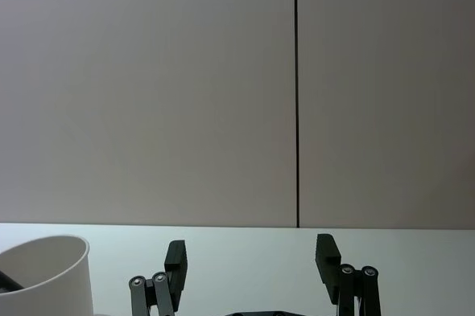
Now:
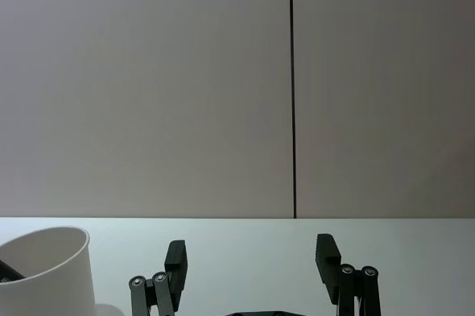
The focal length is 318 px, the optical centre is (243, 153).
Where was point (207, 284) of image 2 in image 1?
[208, 293]
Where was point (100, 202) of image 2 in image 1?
[100, 209]
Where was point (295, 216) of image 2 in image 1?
[298, 225]
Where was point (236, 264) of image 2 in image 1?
[238, 274]
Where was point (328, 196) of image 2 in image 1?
[331, 204]
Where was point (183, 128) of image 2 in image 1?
[185, 135]
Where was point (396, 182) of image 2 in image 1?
[400, 190]
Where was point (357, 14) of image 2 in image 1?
[359, 22]
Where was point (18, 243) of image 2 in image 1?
[17, 251]
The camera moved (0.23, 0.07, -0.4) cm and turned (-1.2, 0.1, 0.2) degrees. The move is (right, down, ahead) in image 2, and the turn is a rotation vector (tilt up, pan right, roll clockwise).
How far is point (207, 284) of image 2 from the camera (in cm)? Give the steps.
In image 1: (208, 293)
Lens distortion: small
With the camera's turn undone = (208, 293) rotated by (1.2, -0.1, -0.2) degrees = (208, 285)
Parallax in x = 208 - 207 = 1 px, too small to triangulate
Depth ≈ 39.0 cm
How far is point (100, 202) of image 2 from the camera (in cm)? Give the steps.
In image 1: (100, 209)
Lens distortion: small
With the camera's turn undone = (100, 209) rotated by (1.2, -0.1, -0.2) degrees = (100, 203)
Parallax in y = 203 - 202 = 1 px, too small to triangulate
Depth ≈ 55.8 cm
